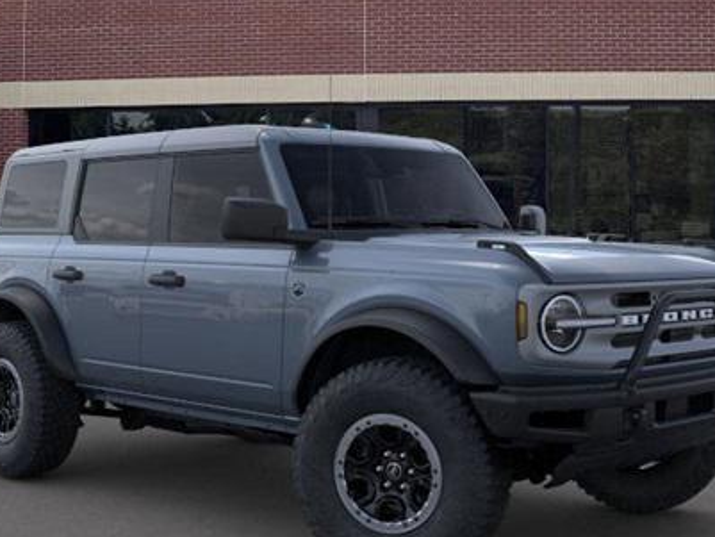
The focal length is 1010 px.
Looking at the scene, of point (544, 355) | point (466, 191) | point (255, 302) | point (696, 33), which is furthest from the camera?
point (696, 33)

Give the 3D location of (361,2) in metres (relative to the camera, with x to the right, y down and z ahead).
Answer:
(0.06, -4.77, 17.91)

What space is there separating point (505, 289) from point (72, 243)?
327 cm

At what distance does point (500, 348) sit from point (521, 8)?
14.5 metres

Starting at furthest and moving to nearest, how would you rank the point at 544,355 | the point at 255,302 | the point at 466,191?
the point at 466,191 > the point at 255,302 > the point at 544,355

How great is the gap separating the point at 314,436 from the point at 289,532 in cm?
95

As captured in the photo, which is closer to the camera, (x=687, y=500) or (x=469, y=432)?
(x=469, y=432)

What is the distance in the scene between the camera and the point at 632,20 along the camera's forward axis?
17.5 metres

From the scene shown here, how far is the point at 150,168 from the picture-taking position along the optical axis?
6015 millimetres

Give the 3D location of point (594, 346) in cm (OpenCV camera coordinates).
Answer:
(100, 33, 422)

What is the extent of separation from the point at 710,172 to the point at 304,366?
14.6 meters

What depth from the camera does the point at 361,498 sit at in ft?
14.8

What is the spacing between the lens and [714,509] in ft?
18.8

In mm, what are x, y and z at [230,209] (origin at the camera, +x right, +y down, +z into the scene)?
(-577, -269, 4589)

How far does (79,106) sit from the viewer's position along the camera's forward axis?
18761 millimetres

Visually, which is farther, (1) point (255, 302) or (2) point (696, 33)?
(2) point (696, 33)

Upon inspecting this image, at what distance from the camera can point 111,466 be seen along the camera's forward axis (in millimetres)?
6836

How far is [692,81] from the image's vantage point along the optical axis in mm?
17413

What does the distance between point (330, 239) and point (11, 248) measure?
2837 millimetres

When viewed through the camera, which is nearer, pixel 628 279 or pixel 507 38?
pixel 628 279

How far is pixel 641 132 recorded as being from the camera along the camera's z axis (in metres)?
17.6

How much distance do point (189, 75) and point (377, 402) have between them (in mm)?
14844

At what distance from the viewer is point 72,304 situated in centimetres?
620
